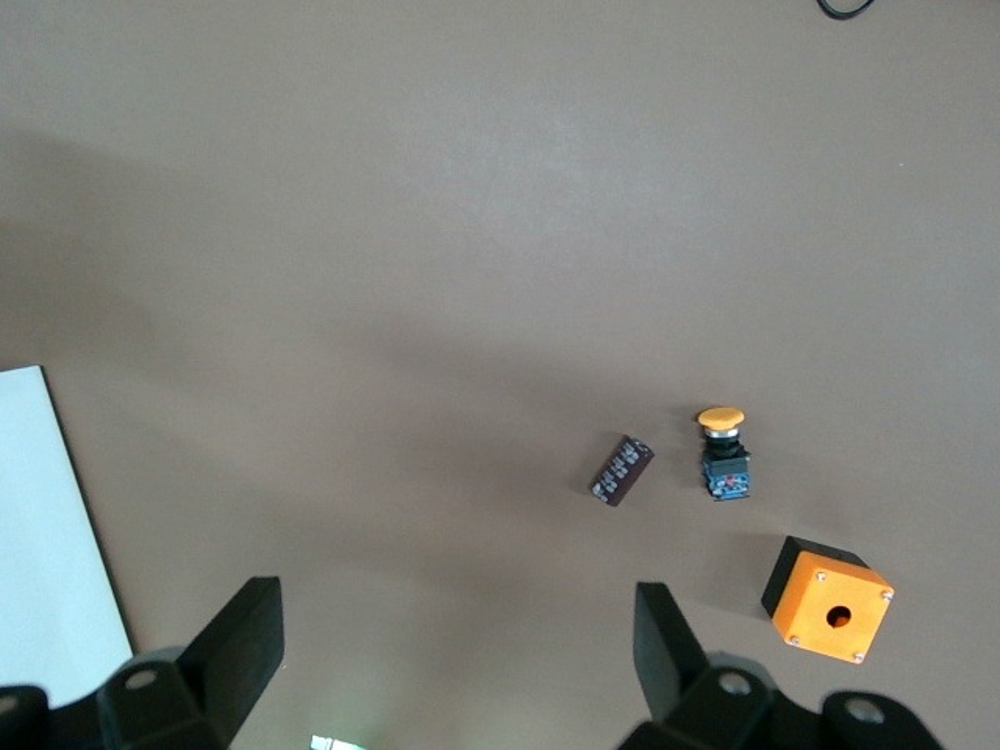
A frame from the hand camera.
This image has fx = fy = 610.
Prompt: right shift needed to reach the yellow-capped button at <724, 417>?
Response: Yes.

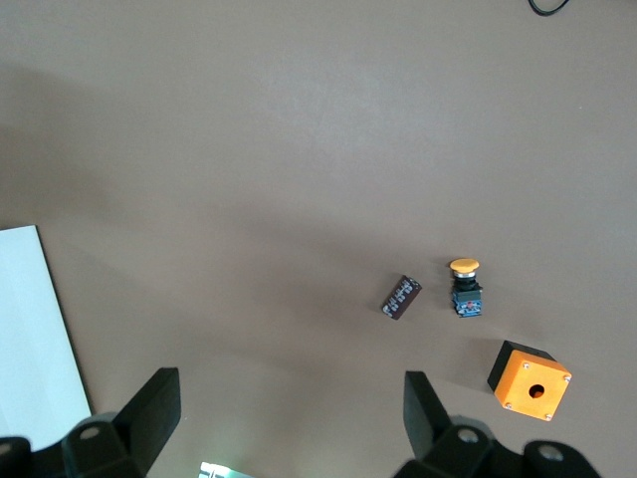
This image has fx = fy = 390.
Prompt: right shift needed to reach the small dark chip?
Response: Yes.

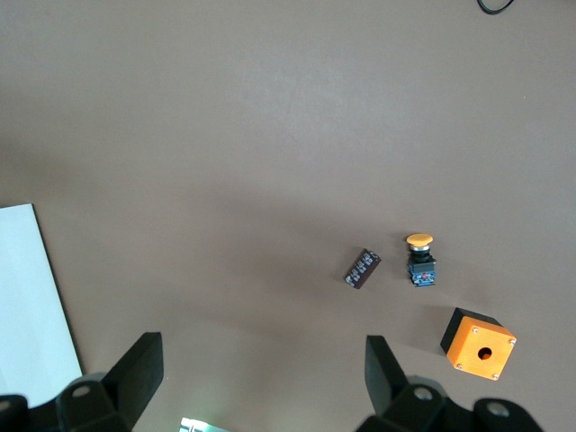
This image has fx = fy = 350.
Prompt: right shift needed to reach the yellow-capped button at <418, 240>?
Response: Yes.

